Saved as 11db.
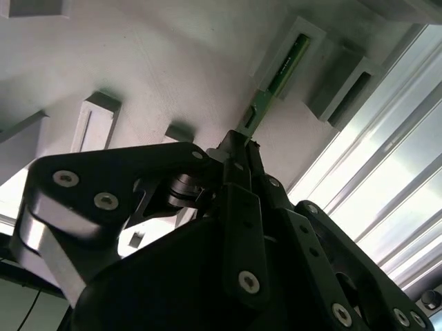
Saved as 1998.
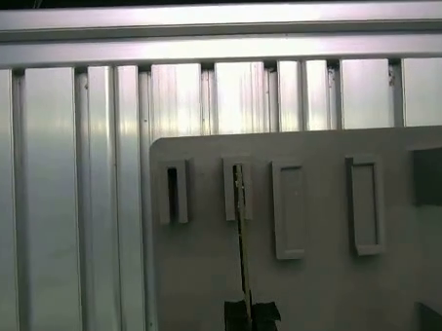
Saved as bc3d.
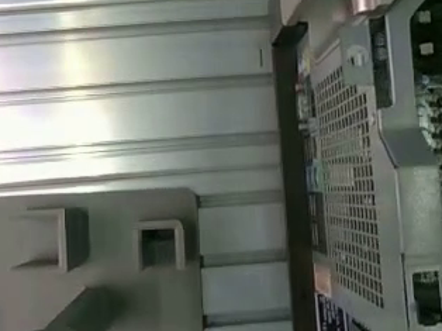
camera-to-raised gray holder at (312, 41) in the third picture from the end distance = 12.2cm
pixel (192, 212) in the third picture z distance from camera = 36.8cm
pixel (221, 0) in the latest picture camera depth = 37.9cm
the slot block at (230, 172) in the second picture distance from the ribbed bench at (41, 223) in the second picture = 12.5cm
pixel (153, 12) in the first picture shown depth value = 13.6cm
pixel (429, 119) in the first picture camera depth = 17.2cm
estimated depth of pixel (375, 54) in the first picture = 15.0cm
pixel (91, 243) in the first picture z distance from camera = 6.7cm
